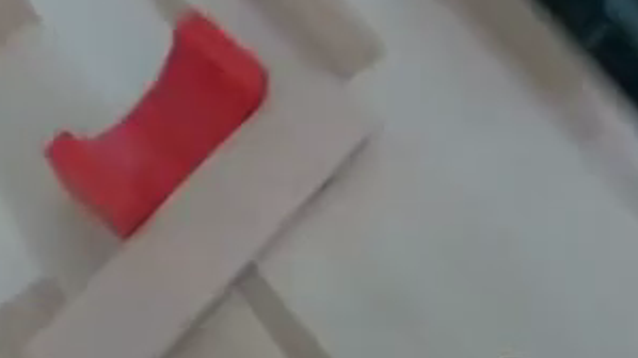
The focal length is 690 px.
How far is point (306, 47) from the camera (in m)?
0.231
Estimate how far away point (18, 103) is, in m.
0.223
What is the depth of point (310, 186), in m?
0.220
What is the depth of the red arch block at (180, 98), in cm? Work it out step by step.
True span ≈ 6.5 cm
Endpoints: (78, 201), (236, 43)
Span in pixels = √((236 − 78)² + (201 − 43)²) = 223 px
Depth = focal length × true span ÷ span in pixels = 690 × 6.5 ÷ 223 = 20.1 cm
